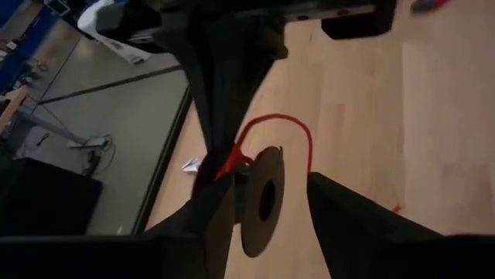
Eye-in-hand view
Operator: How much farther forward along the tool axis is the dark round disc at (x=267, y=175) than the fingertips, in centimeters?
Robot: about 4.3 cm
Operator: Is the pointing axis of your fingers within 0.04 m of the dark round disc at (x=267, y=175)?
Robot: yes
